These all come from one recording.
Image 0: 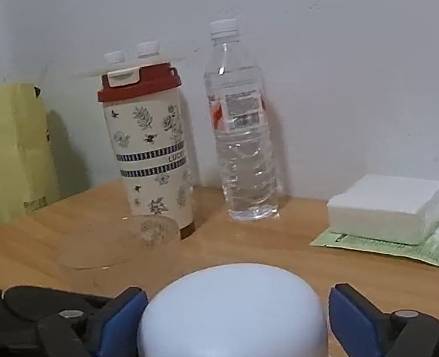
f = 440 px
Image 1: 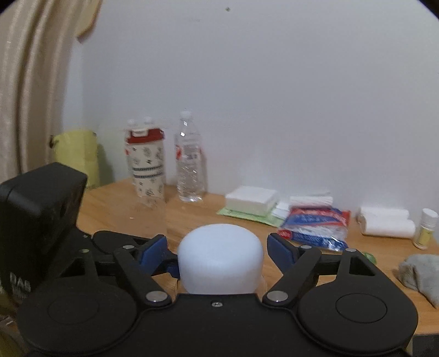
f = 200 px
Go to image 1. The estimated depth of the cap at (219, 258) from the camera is 0.114 m.
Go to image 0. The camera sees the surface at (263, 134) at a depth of 0.472 m.
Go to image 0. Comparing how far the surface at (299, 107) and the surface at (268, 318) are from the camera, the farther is the surface at (299, 107).
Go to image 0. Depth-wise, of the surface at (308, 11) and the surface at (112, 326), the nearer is the surface at (112, 326).
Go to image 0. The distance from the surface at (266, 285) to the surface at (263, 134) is 0.357 m.
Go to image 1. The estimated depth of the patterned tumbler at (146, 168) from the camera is 0.428 m.
